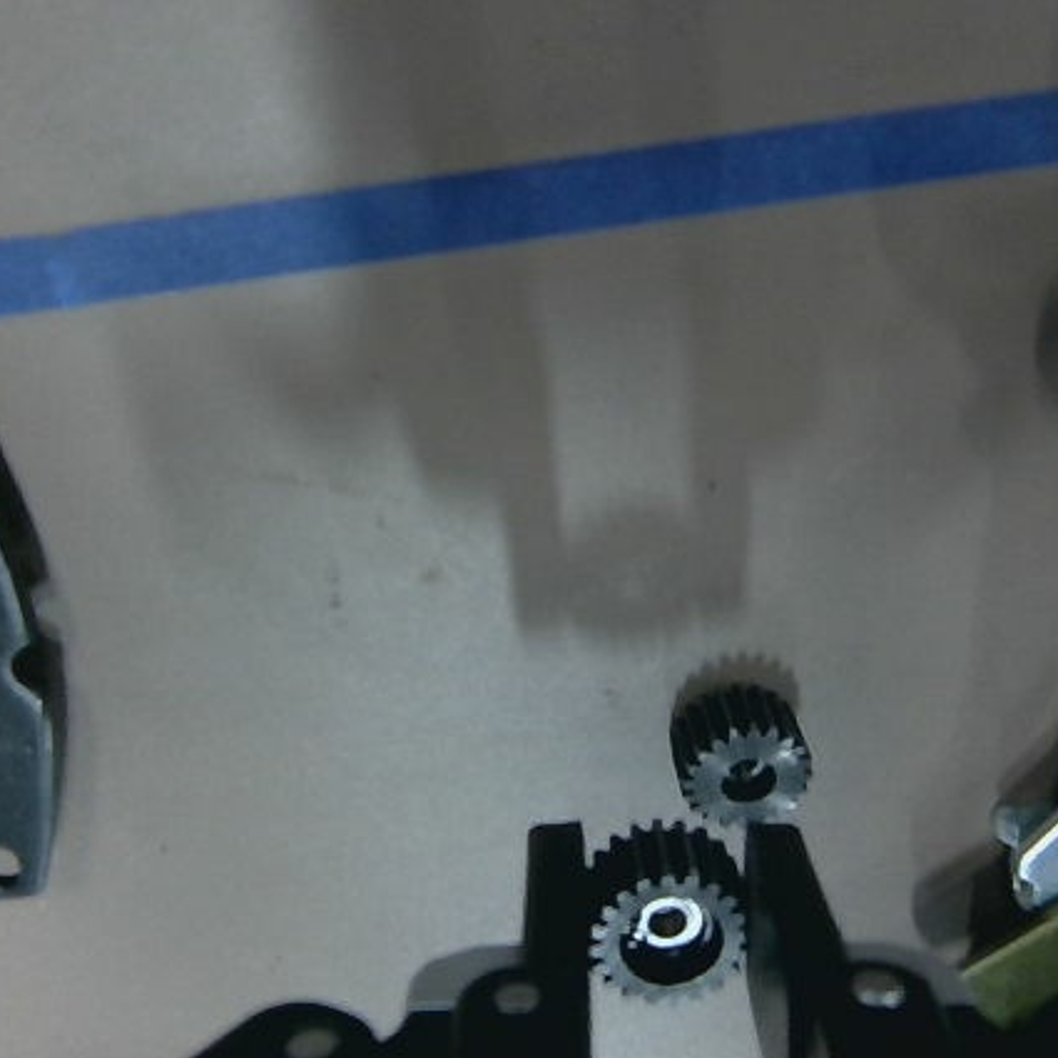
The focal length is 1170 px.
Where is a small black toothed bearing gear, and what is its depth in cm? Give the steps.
Pixel: (670, 927)
Opposite edges: (667, 825), (667, 997)
Apparent span = 997 - 825 = 172 px
True span ≈ 2.3 cm
Depth = focal length × true span / apparent span = 1170 × 2.3 / 172 = 15.6 cm
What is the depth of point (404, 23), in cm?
13.5
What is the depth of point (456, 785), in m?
0.201
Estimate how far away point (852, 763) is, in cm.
20.8
